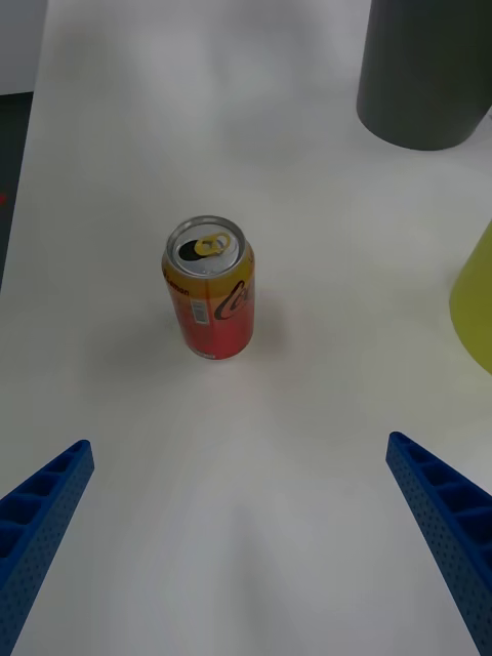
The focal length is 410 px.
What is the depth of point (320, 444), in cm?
33.2
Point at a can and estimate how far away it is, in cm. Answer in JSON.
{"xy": [210, 288], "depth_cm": 26.9}
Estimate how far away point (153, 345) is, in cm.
37.0
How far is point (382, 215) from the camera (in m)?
0.45
